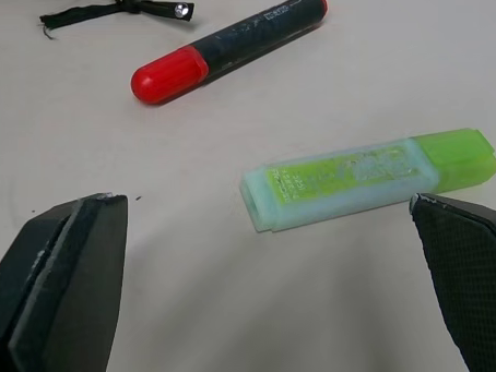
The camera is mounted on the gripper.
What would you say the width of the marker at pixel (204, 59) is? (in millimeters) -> 18 millimeters
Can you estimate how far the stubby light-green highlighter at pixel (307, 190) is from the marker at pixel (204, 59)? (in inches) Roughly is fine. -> 3 inches
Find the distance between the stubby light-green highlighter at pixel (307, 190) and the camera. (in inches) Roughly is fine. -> 7 inches
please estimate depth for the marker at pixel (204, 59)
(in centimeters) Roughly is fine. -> 20 centimeters
